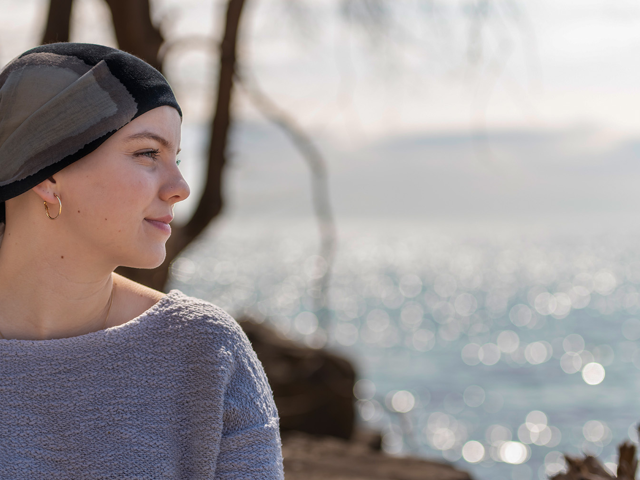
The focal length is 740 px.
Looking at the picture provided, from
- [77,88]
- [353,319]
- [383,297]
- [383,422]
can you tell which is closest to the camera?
[77,88]

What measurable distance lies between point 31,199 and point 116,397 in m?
0.38

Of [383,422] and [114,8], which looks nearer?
[114,8]

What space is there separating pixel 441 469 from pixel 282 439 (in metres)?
1.37

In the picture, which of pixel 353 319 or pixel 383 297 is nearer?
pixel 353 319

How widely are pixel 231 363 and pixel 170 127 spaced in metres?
0.44

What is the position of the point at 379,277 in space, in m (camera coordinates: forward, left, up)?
(73.27, -5.95, -3.79)

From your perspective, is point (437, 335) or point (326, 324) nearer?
point (326, 324)

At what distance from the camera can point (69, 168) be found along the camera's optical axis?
1.26 meters

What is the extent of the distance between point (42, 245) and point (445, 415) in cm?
1688

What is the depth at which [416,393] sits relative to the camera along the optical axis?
65.9ft

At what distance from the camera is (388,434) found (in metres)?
14.3

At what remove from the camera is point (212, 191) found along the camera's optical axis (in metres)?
3.17

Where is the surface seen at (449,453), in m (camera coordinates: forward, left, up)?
(14.28, -2.53, -4.17)

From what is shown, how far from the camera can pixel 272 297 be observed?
34.8 metres

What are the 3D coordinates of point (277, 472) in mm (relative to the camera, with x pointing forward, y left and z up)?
(1378, 78, -435)

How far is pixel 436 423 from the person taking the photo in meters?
16.6

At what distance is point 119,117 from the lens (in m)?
1.25

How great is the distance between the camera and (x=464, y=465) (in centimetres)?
1325

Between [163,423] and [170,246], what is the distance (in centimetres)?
170

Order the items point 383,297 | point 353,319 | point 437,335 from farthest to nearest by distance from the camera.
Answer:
1. point 383,297
2. point 353,319
3. point 437,335

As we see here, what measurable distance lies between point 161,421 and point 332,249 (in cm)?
221

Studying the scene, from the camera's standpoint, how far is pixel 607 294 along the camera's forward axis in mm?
52894
